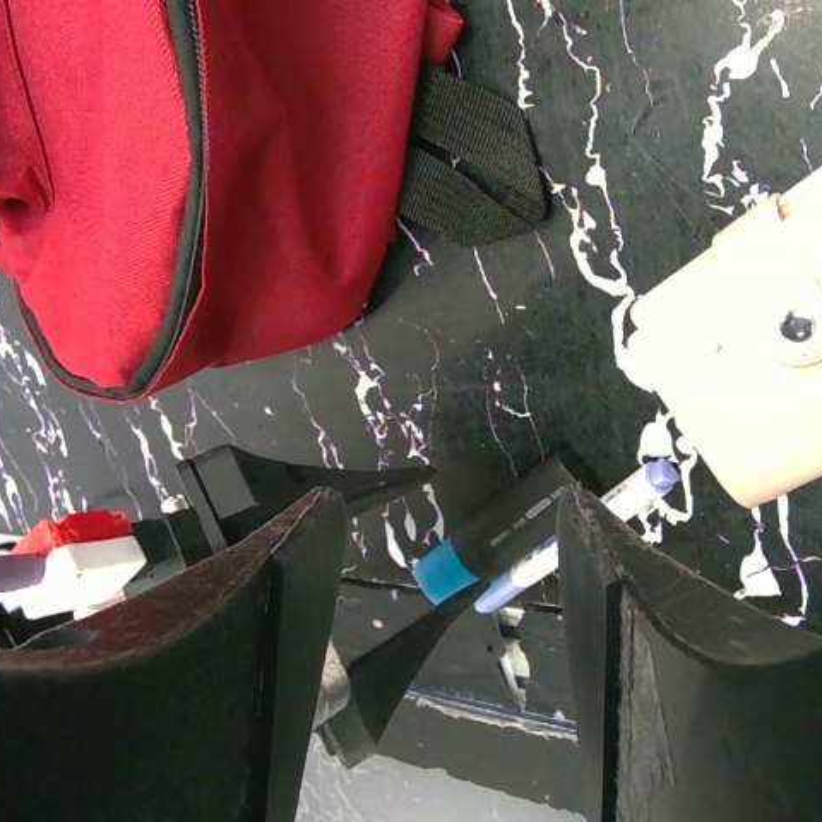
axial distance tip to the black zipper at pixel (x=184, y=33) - 110 mm
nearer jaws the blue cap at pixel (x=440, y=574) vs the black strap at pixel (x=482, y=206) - the black strap
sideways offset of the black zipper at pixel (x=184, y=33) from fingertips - 66 mm left
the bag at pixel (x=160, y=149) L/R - left
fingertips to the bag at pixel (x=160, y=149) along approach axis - 118 mm
